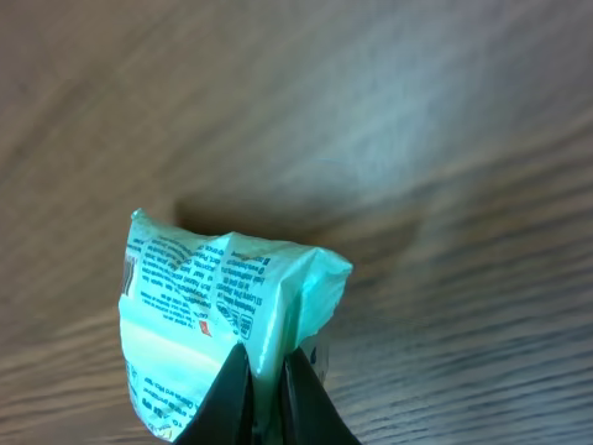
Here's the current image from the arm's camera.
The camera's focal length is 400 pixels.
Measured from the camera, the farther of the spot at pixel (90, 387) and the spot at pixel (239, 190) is the spot at pixel (90, 387).
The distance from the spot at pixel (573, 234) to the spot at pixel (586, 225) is 0.2 inches.
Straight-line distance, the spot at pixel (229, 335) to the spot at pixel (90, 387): 7.3 inches.
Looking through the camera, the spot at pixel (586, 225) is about 5.8 inches away.
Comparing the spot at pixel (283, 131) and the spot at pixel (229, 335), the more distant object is the spot at pixel (283, 131).
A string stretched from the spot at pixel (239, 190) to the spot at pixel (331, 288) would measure 3.8 inches.
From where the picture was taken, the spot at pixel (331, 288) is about 3.9 inches away.
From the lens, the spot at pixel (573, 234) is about 5.8 inches away.
